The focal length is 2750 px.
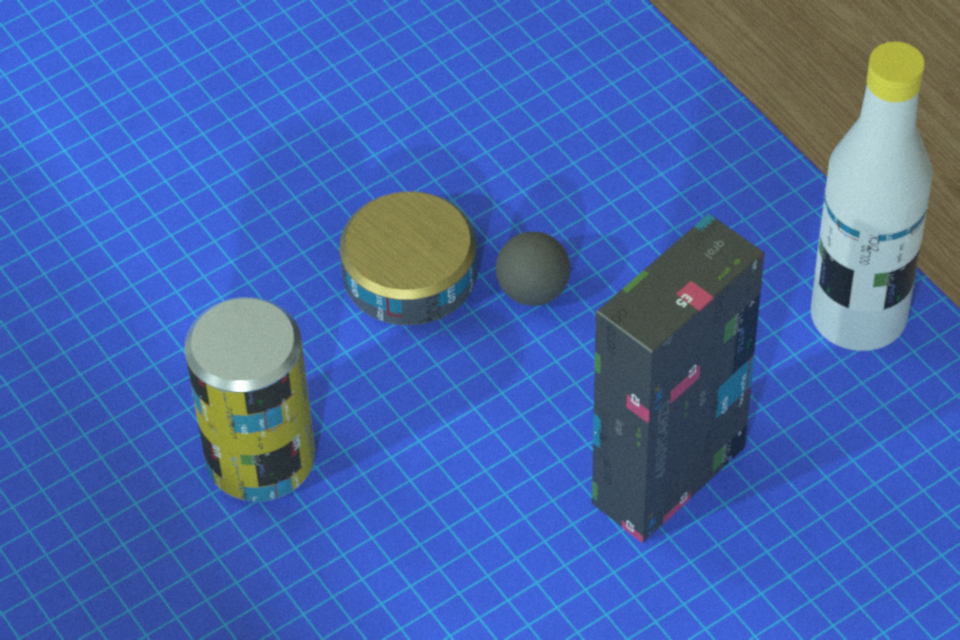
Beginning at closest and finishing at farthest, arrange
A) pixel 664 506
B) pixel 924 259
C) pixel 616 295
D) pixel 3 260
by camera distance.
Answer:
1. pixel 616 295
2. pixel 664 506
3. pixel 3 260
4. pixel 924 259

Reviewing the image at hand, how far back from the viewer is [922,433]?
165.1 centimetres

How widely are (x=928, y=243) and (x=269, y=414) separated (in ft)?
4.013

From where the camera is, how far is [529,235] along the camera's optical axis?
169.1 cm

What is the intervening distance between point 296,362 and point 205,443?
93 mm

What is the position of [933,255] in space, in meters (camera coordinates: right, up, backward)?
(0.434, 0.062, -2.635)

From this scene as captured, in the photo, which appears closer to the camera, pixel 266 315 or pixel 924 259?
pixel 266 315

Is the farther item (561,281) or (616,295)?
(561,281)

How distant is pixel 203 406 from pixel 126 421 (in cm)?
11.8

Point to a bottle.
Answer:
[874,210]

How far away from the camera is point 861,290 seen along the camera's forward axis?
1.640m

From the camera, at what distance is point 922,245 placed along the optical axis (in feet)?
8.671

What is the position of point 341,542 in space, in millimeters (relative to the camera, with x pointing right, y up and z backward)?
(-81, -130, -1614)

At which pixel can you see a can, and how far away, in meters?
[408,258], 1.694 meters

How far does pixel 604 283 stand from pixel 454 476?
0.560ft

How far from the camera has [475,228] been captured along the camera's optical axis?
68.94 inches

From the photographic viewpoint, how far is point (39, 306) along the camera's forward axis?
67.77 inches

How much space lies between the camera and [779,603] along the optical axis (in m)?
1.583

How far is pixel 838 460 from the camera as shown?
1641 millimetres
